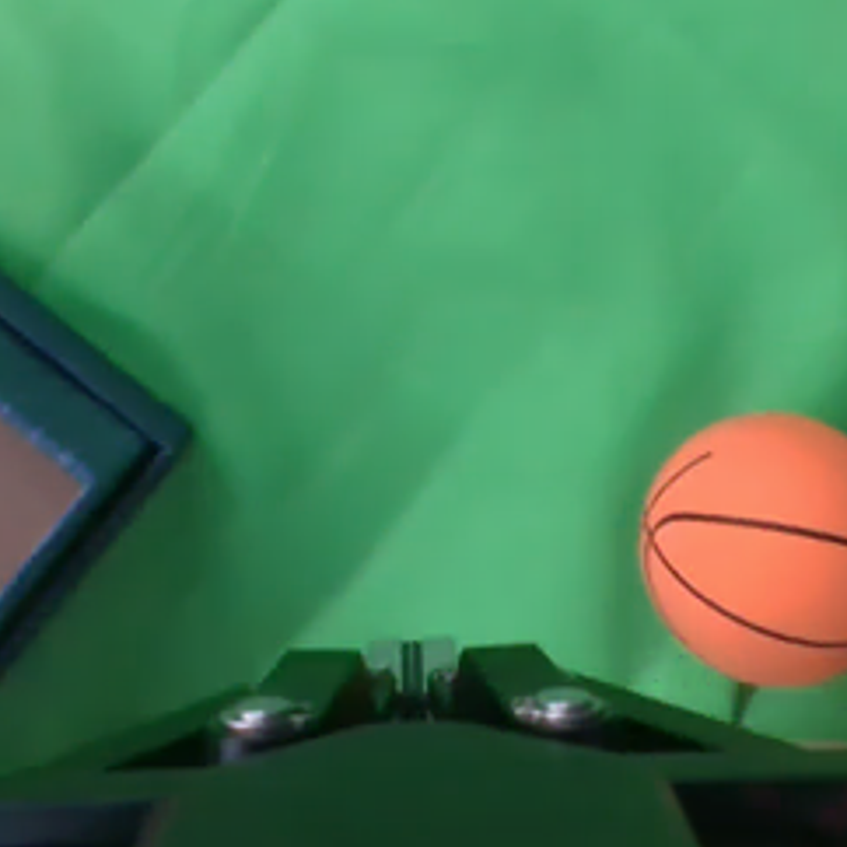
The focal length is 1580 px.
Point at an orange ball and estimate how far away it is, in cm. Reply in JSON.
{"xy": [775, 533], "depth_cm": 33.9}
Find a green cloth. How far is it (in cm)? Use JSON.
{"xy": [589, 33], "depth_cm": 38.8}
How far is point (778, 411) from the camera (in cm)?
38.8
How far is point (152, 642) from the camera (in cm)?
39.3
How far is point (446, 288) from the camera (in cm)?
39.0
